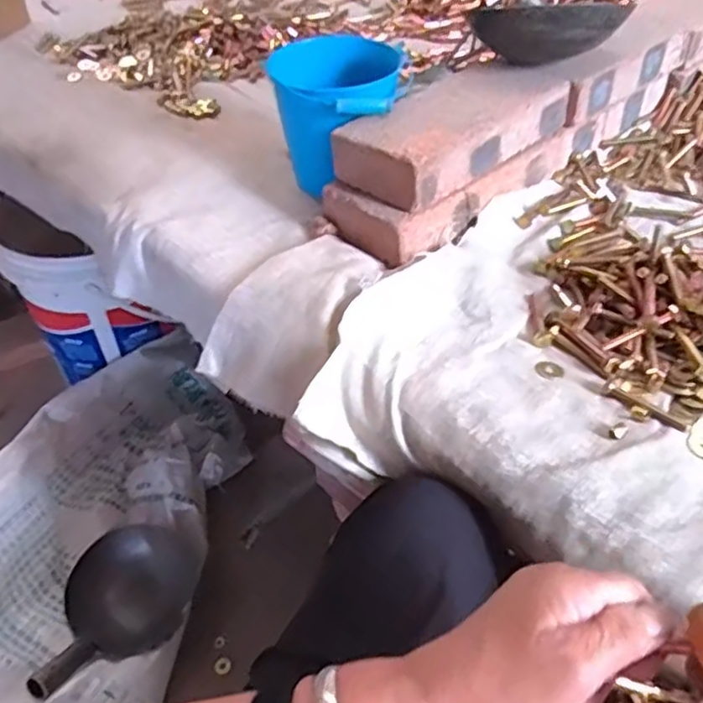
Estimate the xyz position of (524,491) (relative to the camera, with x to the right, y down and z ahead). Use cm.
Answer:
(12.1, 9.8, 46.4)

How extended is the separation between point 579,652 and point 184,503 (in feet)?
2.55

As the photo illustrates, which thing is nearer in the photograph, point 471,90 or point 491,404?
point 491,404

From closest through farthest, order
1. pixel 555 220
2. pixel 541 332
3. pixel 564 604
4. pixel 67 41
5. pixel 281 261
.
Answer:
pixel 564 604 < pixel 541 332 < pixel 281 261 < pixel 555 220 < pixel 67 41

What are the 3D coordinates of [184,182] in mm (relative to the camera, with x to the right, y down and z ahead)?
(-185, -187, 736)

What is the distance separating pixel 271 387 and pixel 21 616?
1.829ft

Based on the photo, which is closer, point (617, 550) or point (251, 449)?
point (617, 550)

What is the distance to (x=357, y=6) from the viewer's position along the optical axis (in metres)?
1.13

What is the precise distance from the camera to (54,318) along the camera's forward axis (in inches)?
41.56

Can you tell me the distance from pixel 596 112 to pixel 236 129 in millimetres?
421

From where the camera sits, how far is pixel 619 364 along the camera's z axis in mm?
517

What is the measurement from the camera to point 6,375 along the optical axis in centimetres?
126.9

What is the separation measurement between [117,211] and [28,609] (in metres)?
0.54

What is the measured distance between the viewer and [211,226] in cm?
67.8

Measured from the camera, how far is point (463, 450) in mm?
485

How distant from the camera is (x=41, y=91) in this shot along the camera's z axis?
918mm

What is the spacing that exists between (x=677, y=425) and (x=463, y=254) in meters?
0.23

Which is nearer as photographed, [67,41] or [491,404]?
[491,404]

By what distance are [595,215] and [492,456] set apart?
1.069 ft

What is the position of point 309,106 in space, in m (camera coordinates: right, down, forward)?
(-0.041, -0.240, 0.650)

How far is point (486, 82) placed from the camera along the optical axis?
66.5cm

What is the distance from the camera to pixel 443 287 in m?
0.58

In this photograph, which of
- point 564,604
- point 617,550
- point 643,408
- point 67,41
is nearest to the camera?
point 564,604
